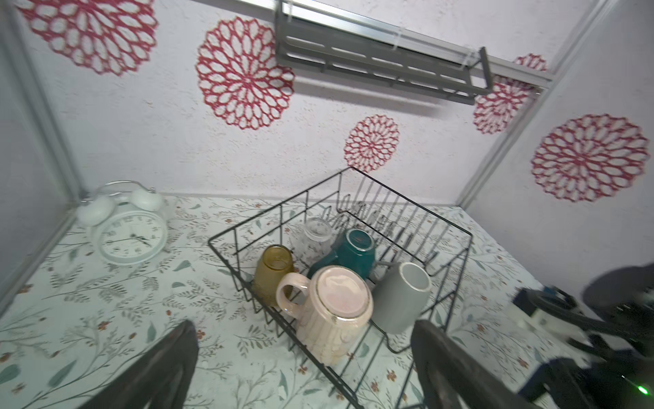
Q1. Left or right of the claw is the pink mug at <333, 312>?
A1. right

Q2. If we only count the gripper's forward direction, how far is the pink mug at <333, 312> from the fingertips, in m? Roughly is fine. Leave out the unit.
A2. 0.13

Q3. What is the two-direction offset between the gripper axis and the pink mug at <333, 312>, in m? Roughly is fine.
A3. right by 0.03, down by 0.14

